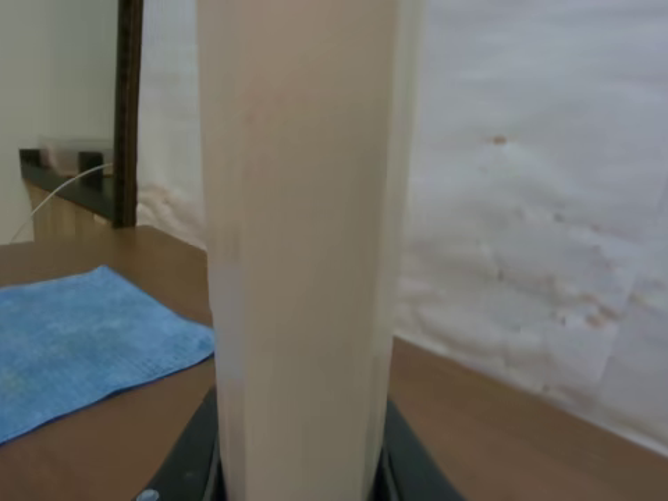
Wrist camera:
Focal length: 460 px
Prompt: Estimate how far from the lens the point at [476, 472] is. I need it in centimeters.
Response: around 37.2 cm

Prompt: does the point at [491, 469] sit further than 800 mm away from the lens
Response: no

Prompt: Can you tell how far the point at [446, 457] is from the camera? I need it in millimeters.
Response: around 383 mm

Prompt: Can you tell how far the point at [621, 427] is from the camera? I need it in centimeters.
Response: around 44.3 cm

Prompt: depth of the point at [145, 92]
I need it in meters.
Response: around 0.870 m

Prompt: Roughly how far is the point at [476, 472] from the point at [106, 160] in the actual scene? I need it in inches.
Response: around 50.7 in

